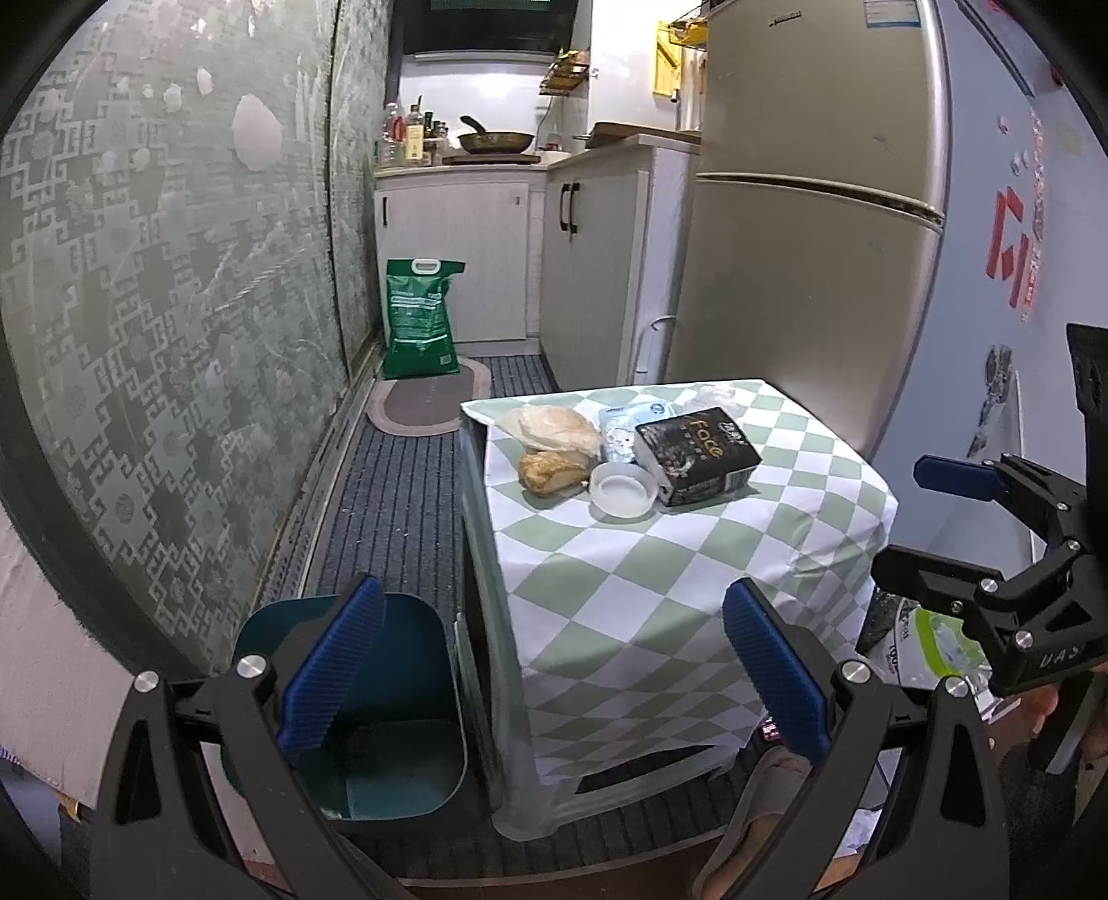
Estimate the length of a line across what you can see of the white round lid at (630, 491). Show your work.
Actual span ≈ 4.4 cm
Opposite edges: (588, 485), (656, 496)
Span in the image = √((656 − 588)² + (496 − 485)²) = 69 px
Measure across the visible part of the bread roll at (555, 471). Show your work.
Actual span ≈ 4.3 cm
Opposite edges: (518, 478), (584, 467)
Span in the image = √((584 − 518)² + (478 − 467)²) = 67 px
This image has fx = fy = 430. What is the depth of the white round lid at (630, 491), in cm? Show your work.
Distance = focal length × actual span / span in the image = 430 × 4.4 / 69 = 27.4 cm
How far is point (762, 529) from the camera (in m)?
0.228
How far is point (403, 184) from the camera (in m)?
1.151
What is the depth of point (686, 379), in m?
0.620
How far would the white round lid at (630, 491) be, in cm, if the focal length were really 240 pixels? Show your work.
Distance = focal length × actual span / span in the image = 240 × 4.4 / 69 = 15.3 cm
